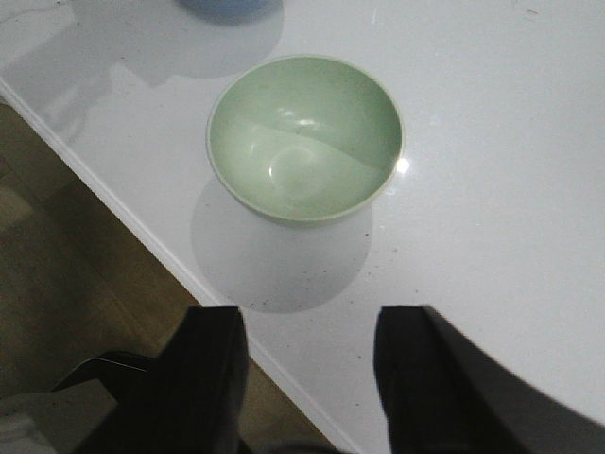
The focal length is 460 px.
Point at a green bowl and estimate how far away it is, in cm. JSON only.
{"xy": [305, 132], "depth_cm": 36.1}
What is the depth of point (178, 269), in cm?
33.9
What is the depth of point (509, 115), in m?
0.397
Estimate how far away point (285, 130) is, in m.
0.359
